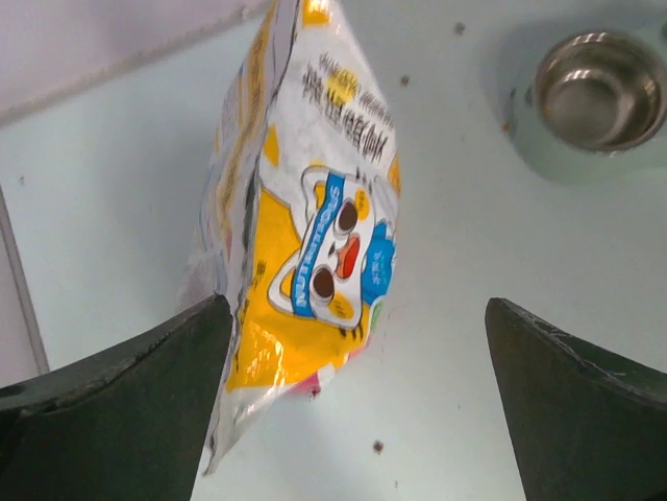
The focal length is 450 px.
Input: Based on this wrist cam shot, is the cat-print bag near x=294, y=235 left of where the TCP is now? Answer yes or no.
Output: Yes
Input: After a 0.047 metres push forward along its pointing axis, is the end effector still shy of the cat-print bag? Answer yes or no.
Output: Yes
